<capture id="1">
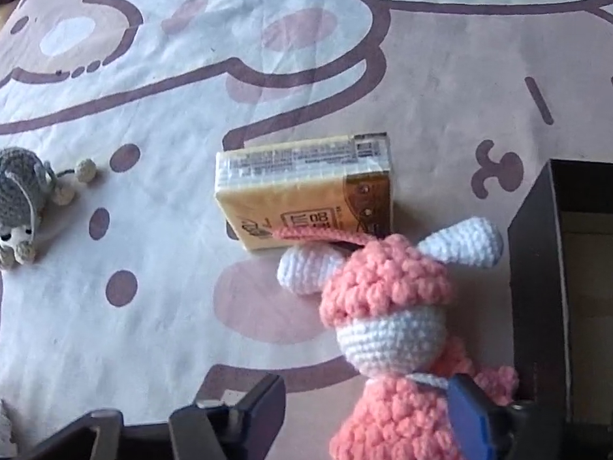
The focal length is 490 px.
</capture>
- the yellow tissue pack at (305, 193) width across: 38mm
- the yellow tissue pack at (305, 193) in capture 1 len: 73mm
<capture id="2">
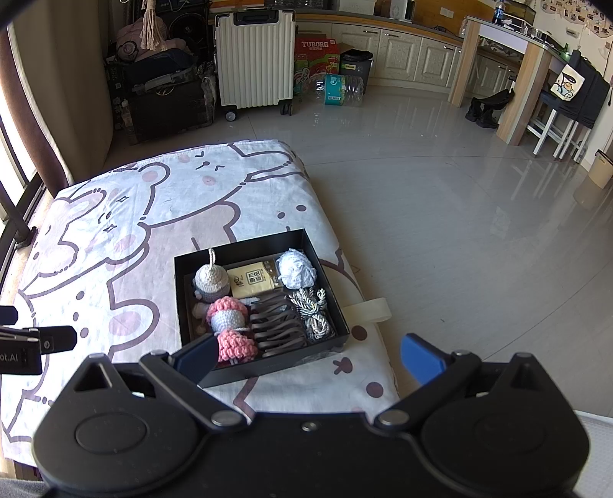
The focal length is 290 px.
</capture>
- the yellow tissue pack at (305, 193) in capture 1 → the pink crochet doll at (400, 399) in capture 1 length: 89mm
